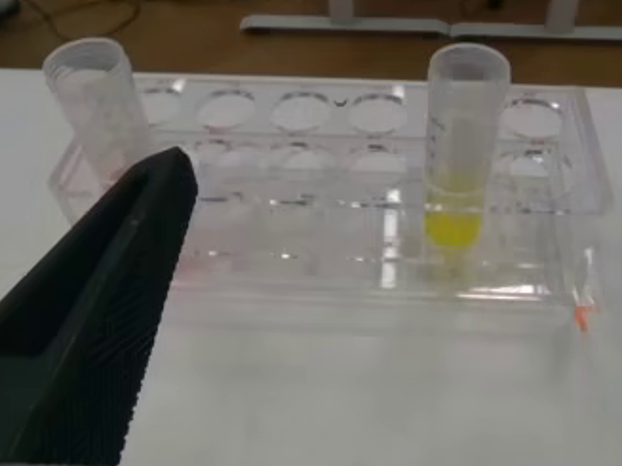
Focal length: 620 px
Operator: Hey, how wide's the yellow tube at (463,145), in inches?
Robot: I'd estimate 1 inch.
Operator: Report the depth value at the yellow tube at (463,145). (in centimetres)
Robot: It's roughly 24 centimetres from the lens.
